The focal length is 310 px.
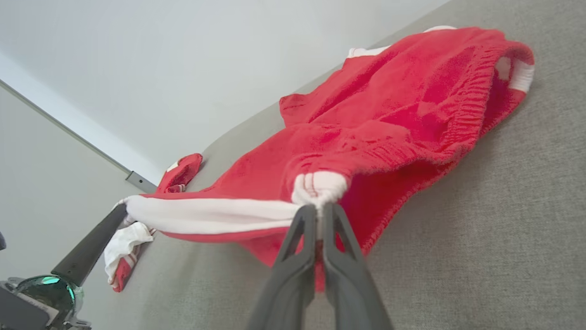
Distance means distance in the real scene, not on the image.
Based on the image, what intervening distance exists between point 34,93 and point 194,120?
1.574ft

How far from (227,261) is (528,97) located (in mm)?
320

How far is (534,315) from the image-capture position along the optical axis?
121 millimetres

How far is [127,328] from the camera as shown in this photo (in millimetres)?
444

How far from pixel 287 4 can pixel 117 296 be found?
0.631m

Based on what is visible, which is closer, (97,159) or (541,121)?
(541,121)

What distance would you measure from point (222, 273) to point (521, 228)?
11.57 inches

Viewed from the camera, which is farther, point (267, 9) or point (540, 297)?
point (267, 9)

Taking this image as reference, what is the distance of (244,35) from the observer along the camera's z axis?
0.742 metres

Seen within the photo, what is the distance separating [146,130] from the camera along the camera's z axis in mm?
1138

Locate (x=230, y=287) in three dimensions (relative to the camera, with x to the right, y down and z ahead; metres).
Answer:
(-0.063, 0.126, 0.315)

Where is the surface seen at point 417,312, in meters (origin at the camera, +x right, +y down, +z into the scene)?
(0.071, 0.084, 0.160)

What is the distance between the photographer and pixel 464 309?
0.473 feet

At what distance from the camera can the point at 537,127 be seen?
17.7 centimetres

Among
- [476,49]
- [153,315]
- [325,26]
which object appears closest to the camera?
[476,49]

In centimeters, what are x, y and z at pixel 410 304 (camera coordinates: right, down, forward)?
(6.9, 8.2, 16.6)

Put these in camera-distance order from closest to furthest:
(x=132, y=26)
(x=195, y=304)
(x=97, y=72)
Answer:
(x=195, y=304)
(x=132, y=26)
(x=97, y=72)

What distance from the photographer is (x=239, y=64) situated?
2.630 feet

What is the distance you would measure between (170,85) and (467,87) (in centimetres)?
89.9

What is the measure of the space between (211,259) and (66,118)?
38.85 inches

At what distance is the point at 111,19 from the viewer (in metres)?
0.858

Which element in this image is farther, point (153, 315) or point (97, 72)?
point (97, 72)

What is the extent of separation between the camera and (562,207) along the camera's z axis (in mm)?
139
